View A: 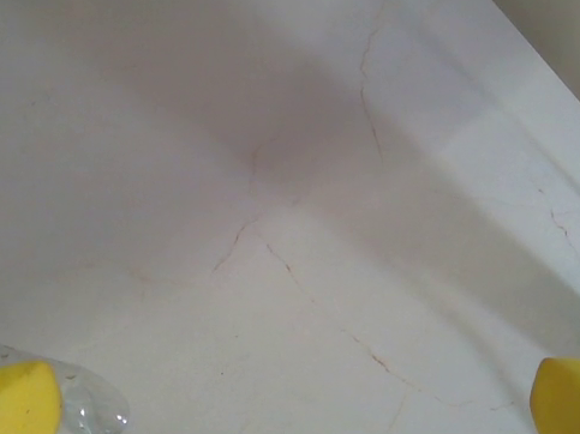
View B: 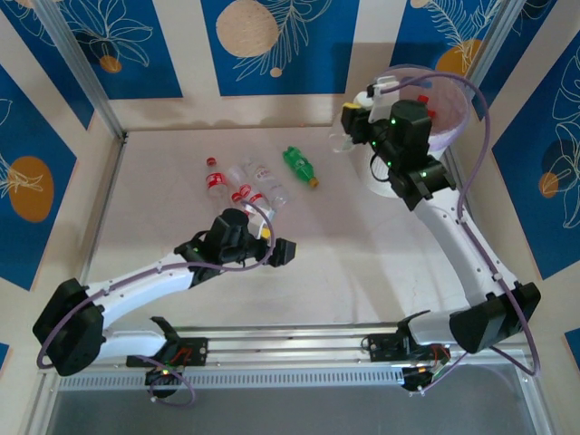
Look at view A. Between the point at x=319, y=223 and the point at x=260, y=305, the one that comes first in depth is the point at x=260, y=305.
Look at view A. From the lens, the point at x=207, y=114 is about two hundred ninety-four millimetres away.
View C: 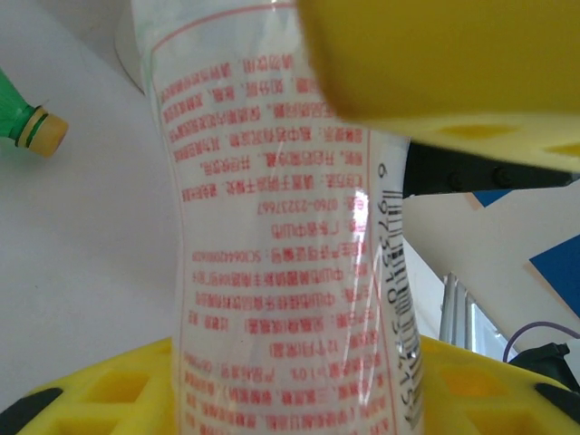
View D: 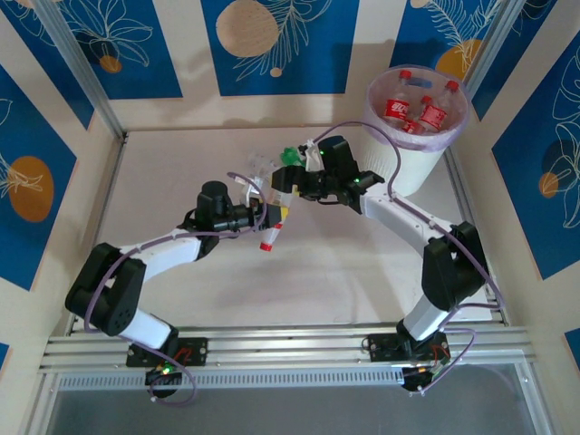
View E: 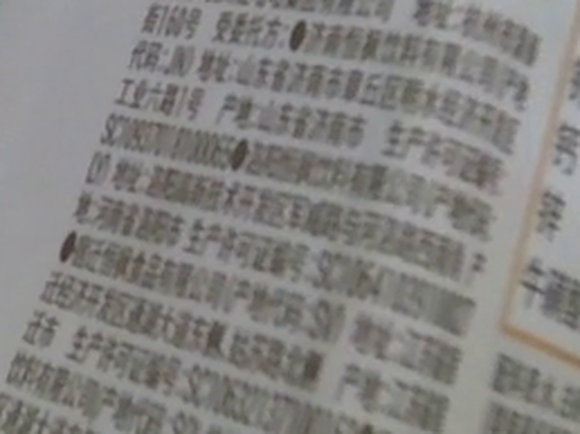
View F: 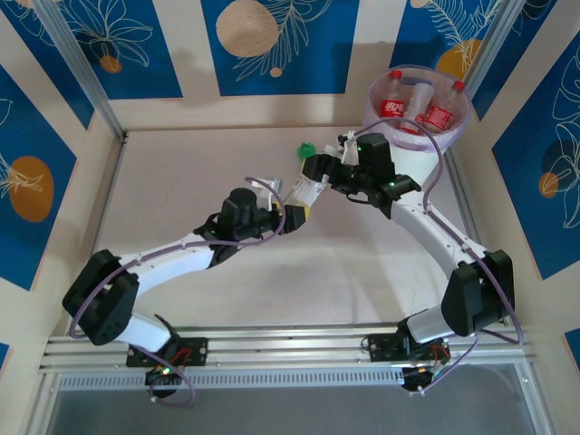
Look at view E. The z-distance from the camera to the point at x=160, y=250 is sixty-three millimetres.
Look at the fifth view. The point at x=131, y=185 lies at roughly sixty-five millimetres from the camera.
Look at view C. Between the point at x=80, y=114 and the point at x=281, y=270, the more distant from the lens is the point at x=80, y=114.
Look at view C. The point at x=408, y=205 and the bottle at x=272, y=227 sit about six hundred seventy-seven millimetres from each other.
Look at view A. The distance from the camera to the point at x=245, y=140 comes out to two hundred ninety-nine millimetres.
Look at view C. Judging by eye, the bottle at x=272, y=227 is fifty-six millimetres from the camera.
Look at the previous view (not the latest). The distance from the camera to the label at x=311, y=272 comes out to fifty-nine millimetres.
